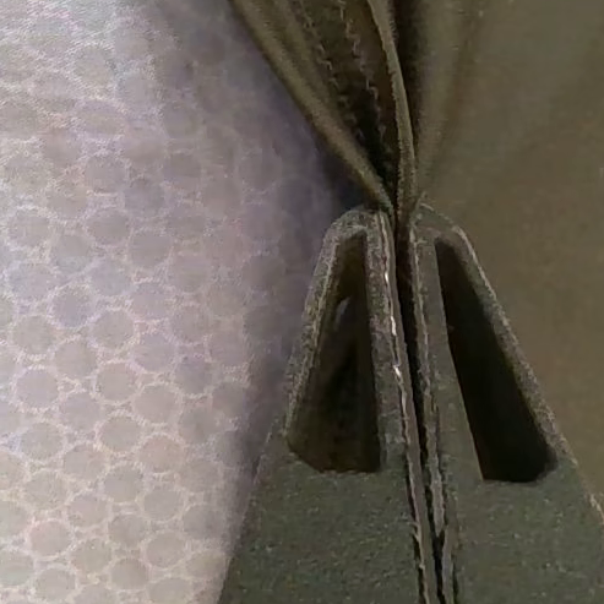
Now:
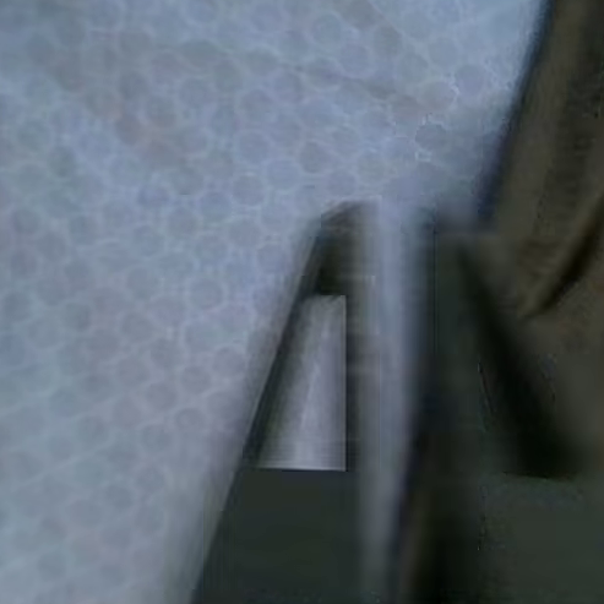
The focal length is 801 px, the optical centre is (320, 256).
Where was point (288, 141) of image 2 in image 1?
out of view
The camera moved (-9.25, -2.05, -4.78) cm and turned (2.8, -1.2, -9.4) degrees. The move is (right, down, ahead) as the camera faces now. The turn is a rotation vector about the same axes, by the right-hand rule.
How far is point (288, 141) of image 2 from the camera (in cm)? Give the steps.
Match in image 1: out of view, so can't triangulate
Depth by eye ~ 16.9 cm
